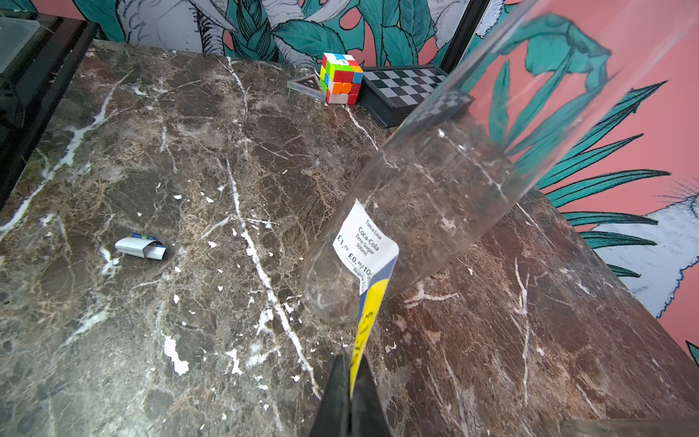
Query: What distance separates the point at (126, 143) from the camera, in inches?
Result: 11.1 in
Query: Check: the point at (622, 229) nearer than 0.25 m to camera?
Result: no
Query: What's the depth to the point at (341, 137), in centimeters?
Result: 39.2 cm
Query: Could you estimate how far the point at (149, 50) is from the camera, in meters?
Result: 0.396 m
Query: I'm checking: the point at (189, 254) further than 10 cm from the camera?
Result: yes
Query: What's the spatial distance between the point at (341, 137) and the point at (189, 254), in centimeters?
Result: 26.5 cm
